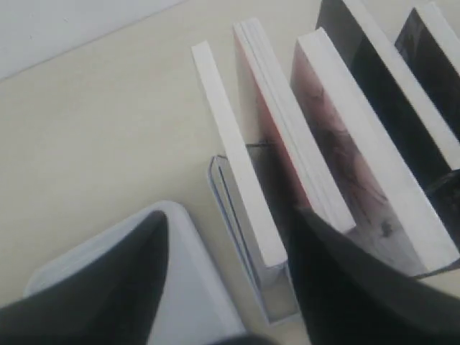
How far does the hand have to reach forward to get level with the book located at (x=399, y=229) in metres? Number only.
Answer:
0.043
quick check: the book located at (x=399, y=229) left or right of the tool tip
Answer:
right
